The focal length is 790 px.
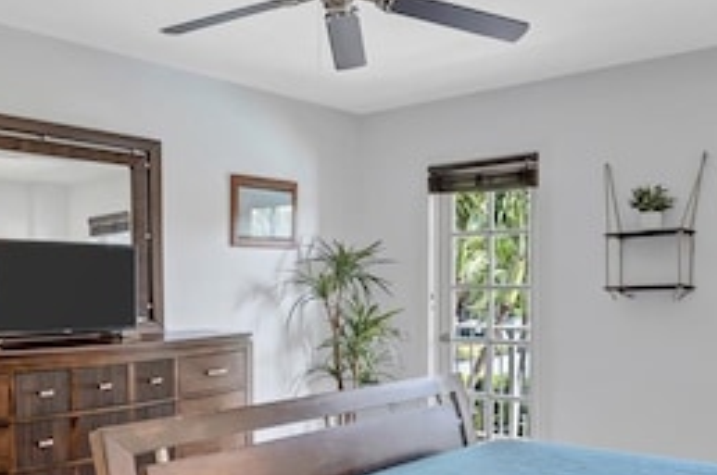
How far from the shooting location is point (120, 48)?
13.9ft

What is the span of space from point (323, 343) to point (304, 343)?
0.43 feet

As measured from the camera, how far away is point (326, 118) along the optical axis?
18.2 ft

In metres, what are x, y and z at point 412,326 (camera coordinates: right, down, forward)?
(0.37, 0.62, 5.32)

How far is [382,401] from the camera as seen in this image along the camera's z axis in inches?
108

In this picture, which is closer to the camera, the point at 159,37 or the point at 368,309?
the point at 159,37

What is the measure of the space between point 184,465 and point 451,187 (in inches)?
139

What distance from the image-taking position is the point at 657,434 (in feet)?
13.6

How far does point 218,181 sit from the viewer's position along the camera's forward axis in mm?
4779

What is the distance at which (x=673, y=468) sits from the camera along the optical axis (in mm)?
2470

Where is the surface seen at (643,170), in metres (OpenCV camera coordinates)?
(1.54, -0.34, 4.33)

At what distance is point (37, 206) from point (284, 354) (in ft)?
6.21

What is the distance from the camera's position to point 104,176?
4172 millimetres

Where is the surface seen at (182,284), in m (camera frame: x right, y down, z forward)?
(-1.01, 0.29, 4.53)

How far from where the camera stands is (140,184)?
4325mm

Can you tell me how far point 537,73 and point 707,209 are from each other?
125 cm

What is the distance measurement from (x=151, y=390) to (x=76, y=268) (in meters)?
0.69

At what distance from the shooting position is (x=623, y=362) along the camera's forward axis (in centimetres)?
430

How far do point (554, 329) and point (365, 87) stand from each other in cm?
189

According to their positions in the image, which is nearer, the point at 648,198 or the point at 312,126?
the point at 648,198

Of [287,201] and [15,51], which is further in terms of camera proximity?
[287,201]
